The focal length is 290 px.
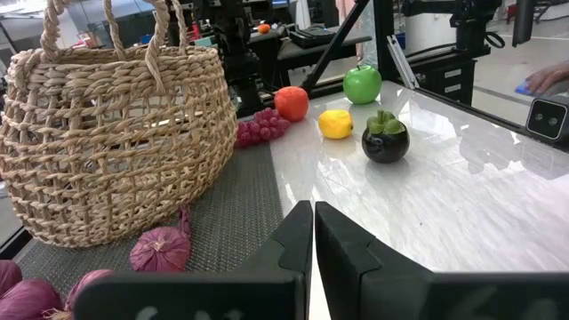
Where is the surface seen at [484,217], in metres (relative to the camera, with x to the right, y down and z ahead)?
(0.168, 0.047, 0.243)

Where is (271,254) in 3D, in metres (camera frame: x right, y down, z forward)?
(-0.003, 0.021, 0.065)

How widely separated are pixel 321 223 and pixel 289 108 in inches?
16.95

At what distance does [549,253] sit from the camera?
20.7 centimetres

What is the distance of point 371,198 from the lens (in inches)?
11.34

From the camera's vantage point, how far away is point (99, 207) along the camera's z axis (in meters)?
0.277

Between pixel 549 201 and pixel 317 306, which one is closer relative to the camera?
pixel 317 306

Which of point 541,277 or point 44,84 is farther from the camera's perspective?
point 44,84

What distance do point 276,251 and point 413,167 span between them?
28.3cm

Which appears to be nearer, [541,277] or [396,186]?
[541,277]

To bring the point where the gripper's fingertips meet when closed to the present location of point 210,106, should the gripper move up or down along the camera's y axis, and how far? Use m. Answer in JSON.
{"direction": "up", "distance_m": 0.084}

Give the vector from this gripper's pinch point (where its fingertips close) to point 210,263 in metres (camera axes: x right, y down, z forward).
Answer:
(-0.080, 0.073, 0.152)

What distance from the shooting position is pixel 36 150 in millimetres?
255

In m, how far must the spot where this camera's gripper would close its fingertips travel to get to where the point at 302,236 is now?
0.035

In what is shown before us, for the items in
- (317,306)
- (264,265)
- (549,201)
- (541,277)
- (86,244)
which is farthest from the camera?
(86,244)

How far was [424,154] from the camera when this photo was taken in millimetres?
327

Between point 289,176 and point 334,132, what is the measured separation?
0.111 meters

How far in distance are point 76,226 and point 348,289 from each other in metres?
0.306

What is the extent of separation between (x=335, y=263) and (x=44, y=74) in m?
0.306

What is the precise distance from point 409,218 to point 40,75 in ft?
1.155

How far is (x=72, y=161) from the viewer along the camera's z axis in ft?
0.847

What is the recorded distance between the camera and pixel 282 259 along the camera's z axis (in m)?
0.063

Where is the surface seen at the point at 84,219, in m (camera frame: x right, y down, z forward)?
(-0.197, 0.055, 0.276)

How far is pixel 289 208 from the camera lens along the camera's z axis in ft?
0.979

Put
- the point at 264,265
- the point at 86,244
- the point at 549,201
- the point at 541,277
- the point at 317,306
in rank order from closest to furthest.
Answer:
1. the point at 541,277
2. the point at 264,265
3. the point at 317,306
4. the point at 549,201
5. the point at 86,244

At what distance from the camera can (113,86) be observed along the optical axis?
0.843ft

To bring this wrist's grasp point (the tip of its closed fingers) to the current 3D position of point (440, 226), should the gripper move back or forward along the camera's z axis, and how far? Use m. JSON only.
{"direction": "forward", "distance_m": 0.136}
